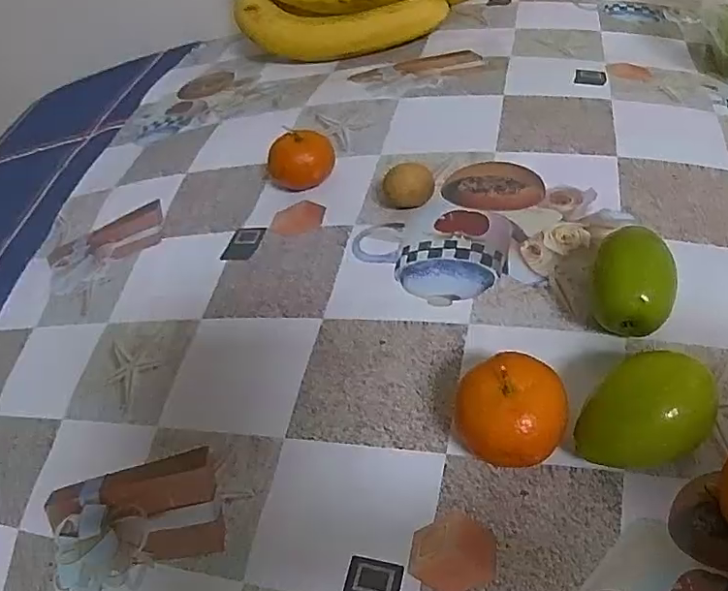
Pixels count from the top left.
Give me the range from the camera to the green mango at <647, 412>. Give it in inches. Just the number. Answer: 6.9
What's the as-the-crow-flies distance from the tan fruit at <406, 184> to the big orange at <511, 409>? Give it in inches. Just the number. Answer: 5.8
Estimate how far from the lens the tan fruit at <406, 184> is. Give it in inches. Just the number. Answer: 11.7
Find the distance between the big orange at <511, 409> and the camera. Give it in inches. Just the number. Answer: 7.3
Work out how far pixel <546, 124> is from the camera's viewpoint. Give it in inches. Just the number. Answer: 13.2
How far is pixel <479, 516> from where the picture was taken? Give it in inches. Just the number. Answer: 7.7
